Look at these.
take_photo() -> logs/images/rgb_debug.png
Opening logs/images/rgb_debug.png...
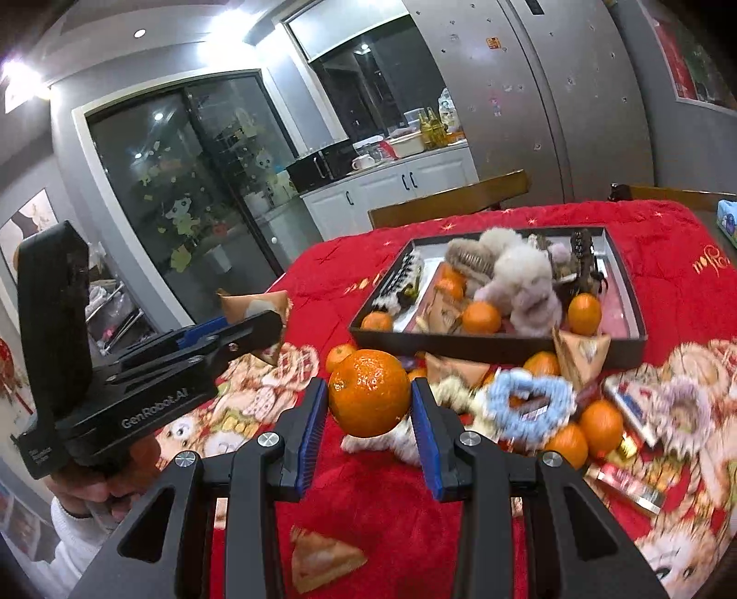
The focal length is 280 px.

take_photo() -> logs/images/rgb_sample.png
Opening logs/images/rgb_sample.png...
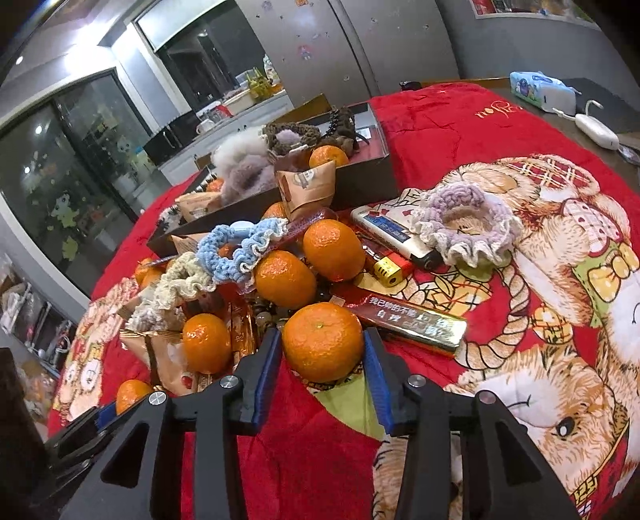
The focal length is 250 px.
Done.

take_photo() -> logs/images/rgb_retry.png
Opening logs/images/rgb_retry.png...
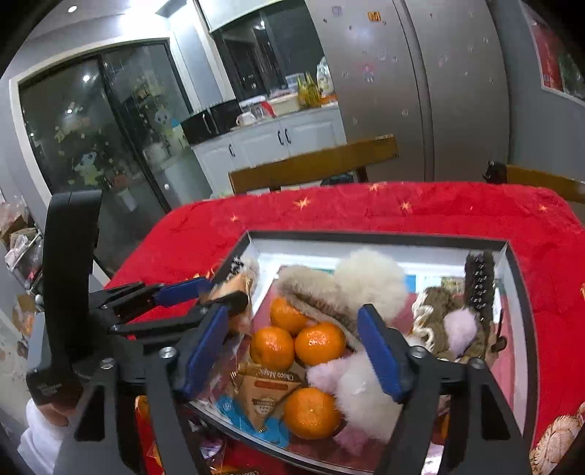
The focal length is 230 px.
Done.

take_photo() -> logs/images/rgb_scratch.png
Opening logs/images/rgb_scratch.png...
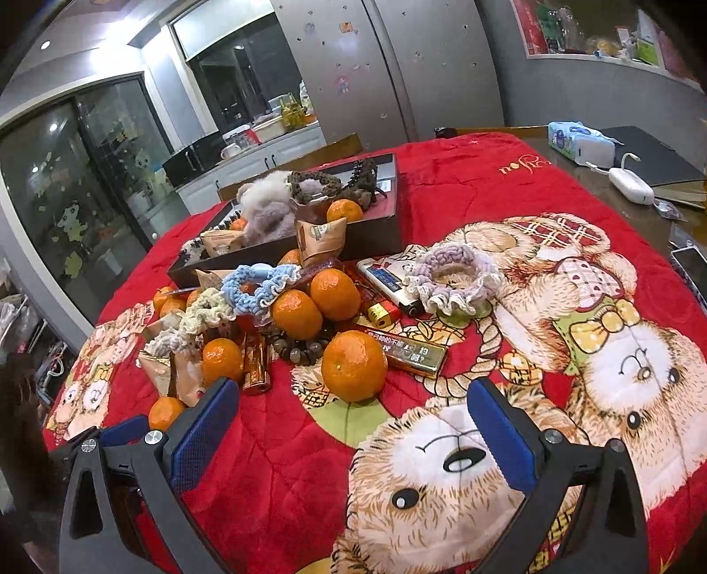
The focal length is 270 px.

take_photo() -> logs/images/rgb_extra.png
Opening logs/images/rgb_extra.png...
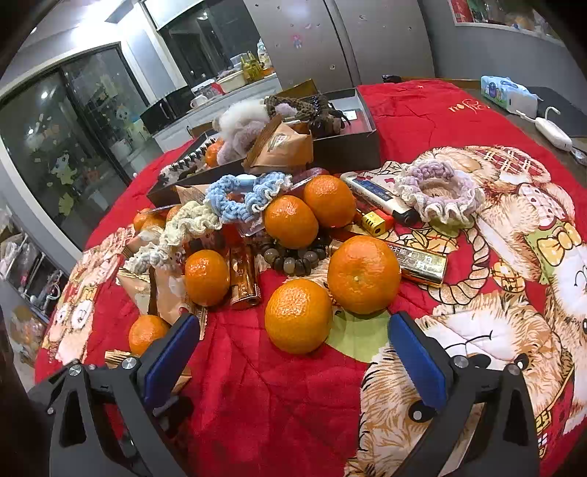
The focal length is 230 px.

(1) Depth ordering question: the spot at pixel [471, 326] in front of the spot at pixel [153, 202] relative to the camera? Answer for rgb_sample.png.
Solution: Yep
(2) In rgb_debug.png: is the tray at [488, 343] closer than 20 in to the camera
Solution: Yep
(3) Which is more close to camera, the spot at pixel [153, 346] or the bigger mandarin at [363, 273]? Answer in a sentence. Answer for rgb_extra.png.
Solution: Depth-wise, of the spot at pixel [153, 346] and the bigger mandarin at [363, 273], the nearer is the spot at pixel [153, 346].
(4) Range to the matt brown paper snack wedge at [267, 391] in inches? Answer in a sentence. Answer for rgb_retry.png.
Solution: From the lens, the matt brown paper snack wedge at [267, 391] is about 5.3 in away.
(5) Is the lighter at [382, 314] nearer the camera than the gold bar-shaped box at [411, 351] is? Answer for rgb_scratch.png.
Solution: Nope
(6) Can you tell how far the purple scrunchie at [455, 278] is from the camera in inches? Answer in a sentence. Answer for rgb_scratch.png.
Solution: The camera is separated from the purple scrunchie at [455, 278] by 7.8 in.
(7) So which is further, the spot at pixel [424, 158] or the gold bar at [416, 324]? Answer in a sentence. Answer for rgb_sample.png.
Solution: For the spot at pixel [424, 158] versus the gold bar at [416, 324], the deeper object is the spot at pixel [424, 158].
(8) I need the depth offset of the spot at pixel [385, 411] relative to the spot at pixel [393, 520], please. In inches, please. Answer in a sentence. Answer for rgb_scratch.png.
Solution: The depth gap between the spot at pixel [393, 520] and the farther spot at pixel [385, 411] is 1.8 in.
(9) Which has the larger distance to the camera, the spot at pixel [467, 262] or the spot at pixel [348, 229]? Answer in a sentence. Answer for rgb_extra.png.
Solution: Checking the spot at pixel [467, 262] against the spot at pixel [348, 229], the farther from the camera turns out to be the spot at pixel [348, 229].
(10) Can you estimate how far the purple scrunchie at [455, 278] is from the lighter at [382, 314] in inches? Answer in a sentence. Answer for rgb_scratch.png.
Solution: The distance of the lighter at [382, 314] from the purple scrunchie at [455, 278] is about 2.5 in.
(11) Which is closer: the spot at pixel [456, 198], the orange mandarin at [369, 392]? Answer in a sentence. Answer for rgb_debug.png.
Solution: Looking at the spot at pixel [456, 198] and the orange mandarin at [369, 392], the camera sits closer to the orange mandarin at [369, 392].
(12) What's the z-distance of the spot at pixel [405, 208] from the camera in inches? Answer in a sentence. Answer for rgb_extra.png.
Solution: The picture puts the spot at pixel [405, 208] at a depth of 5.6 in.
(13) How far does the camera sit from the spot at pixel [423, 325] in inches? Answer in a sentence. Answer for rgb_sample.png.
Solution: In camera coordinates, the spot at pixel [423, 325] has a depth of 4.3 in.
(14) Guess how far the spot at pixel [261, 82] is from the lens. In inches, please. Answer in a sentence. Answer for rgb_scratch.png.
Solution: The picture puts the spot at pixel [261, 82] at a depth of 59.8 in.
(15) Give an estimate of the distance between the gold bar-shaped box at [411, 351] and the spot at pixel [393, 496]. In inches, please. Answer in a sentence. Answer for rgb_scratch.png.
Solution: The gold bar-shaped box at [411, 351] and the spot at pixel [393, 496] are 3.4 in apart.
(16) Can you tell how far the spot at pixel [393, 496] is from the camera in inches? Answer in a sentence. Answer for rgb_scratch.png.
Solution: The camera is separated from the spot at pixel [393, 496] by 4.3 in.
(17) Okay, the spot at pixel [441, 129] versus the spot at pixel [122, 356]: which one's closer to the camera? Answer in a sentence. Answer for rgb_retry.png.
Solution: Of the two, the spot at pixel [441, 129] and the spot at pixel [122, 356], the one nearest the camera is the spot at pixel [122, 356].
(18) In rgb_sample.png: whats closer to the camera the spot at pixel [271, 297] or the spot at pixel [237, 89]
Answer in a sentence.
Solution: The spot at pixel [271, 297] and the spot at pixel [237, 89] differ in depth, and the closer of them is the spot at pixel [271, 297].
